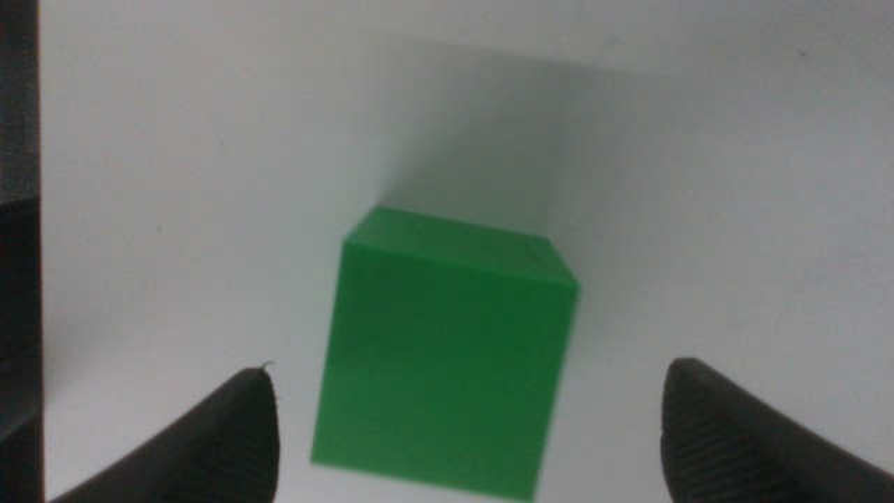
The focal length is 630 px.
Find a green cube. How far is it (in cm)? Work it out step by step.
Position in the image: (444, 366)
Edge pixels: (330, 331), (558, 374)
Apparent size = sqrt((558 - 330)^2 + (374 - 331)^2) = 232 px
Physical size ≈ 4.9 cm
Depth = focal length * physical size / apparent size = 630 * 4.9 / 232 = 13.3 cm
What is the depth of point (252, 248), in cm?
17.2
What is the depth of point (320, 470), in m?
0.194
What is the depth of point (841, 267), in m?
0.173
